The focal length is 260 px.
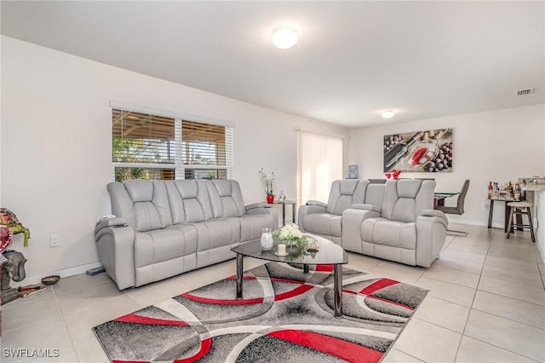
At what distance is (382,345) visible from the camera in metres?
1.69

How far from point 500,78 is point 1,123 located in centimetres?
591

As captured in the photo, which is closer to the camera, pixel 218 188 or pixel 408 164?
pixel 218 188

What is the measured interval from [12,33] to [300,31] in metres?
2.74

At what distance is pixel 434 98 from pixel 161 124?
4460mm

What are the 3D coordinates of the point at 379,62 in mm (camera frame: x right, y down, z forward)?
(1263, -1403, 3082)

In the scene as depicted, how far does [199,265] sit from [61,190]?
67.2 inches

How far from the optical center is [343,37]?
8.32 feet

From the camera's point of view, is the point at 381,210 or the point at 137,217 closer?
the point at 137,217

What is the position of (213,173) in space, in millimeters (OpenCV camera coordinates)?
(-982, -134, 4328)

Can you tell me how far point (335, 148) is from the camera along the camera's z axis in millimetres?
6922

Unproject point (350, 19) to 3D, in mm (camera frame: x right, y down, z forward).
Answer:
(667, -1388, 2232)

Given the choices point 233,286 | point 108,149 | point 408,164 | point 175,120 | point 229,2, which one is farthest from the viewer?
point 408,164

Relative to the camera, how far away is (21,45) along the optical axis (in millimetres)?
2613

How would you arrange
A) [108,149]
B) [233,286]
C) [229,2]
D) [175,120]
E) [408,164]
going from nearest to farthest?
[229,2] → [233,286] → [108,149] → [175,120] → [408,164]

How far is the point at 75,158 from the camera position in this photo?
9.62 feet

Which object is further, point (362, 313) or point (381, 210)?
point (381, 210)

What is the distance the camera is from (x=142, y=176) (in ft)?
11.5

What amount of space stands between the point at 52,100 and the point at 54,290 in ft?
6.38

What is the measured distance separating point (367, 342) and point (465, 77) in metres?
3.66

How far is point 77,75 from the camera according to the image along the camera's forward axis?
295 cm

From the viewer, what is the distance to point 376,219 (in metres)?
3.51

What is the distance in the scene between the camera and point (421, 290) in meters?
2.47
